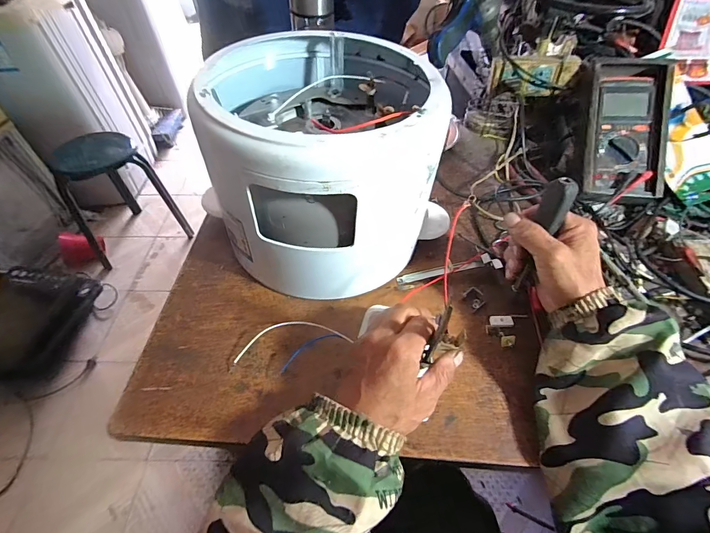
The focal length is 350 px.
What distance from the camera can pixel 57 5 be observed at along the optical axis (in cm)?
126.0

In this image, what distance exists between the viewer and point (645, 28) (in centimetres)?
62.0

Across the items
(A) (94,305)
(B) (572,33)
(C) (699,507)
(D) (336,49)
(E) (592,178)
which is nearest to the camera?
(C) (699,507)

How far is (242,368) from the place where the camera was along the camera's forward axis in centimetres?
37.1

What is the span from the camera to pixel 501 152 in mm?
637

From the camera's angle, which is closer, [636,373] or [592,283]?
[636,373]

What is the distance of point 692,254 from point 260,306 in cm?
54.6

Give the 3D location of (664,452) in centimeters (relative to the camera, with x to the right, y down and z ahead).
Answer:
(23.9, 14.3, 27.3)

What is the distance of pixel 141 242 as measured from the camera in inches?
58.50

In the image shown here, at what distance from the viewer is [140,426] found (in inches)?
12.97

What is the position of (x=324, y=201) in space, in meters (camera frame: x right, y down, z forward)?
(-0.028, -0.061, 0.334)

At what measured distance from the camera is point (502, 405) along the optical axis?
1.178 ft

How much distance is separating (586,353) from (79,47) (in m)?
1.856

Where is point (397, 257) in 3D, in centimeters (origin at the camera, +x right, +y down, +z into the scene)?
(5.2, -1.1, 43.5)

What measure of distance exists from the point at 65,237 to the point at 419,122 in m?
1.497

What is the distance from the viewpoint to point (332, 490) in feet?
0.861

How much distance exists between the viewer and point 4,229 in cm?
138.8

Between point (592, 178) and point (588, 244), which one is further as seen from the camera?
point (592, 178)

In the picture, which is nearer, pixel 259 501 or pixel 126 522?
pixel 259 501

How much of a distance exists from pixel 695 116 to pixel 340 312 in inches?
24.47

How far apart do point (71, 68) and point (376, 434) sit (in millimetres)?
1704

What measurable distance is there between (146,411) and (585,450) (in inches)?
15.67

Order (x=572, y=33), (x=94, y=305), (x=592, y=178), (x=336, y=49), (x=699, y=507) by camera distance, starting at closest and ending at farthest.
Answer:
(x=699, y=507), (x=336, y=49), (x=592, y=178), (x=572, y=33), (x=94, y=305)
